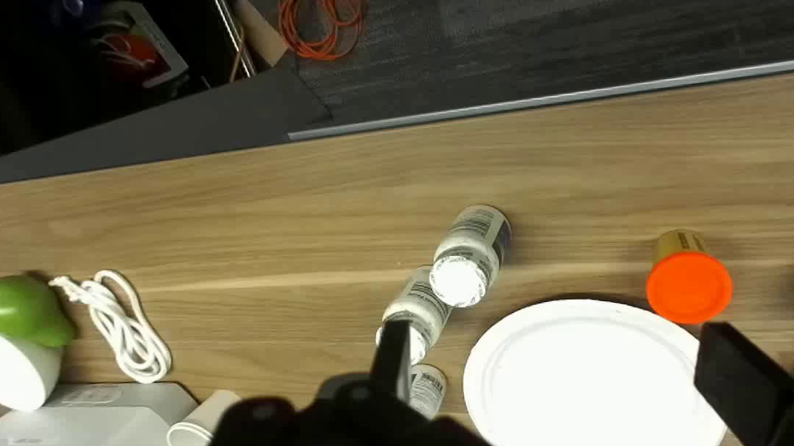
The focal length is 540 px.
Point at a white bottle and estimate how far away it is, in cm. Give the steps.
Position in the image: (470, 256)
Opposite edges: (441, 240), (499, 270)
Apparent size = √((499 − 441)² + (270 − 240)²) = 65 px
Actual size ≈ 4.5 cm
Depth = focal length × actual size / apparent size = 540 × 4.5 / 65 = 37.4 cm
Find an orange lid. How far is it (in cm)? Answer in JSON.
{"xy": [688, 278], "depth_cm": 34.8}
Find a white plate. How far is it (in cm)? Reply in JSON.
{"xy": [580, 392], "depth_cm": 47.7}
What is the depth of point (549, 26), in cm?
132.0
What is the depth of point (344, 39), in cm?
147.1
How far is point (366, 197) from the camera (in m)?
0.439
